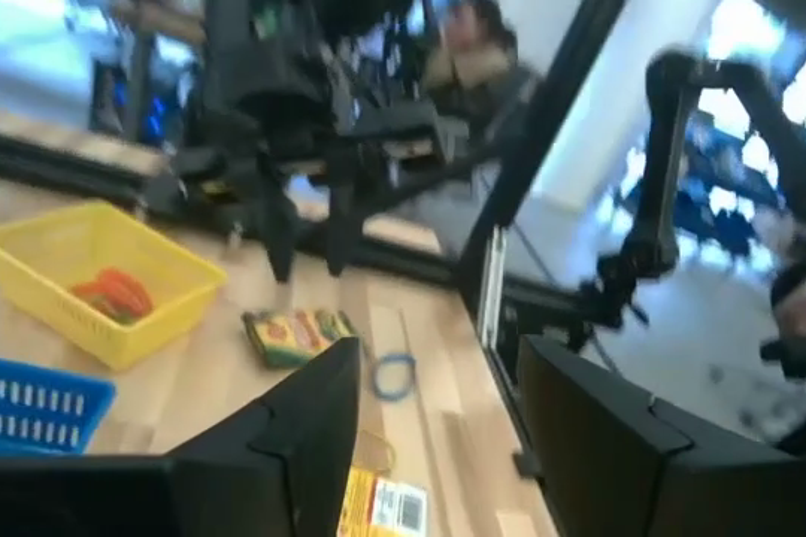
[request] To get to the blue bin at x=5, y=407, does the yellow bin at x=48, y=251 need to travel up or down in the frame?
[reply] Down.
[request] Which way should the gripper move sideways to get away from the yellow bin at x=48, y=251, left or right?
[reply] Right.
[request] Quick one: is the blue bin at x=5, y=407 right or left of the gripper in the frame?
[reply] Left.
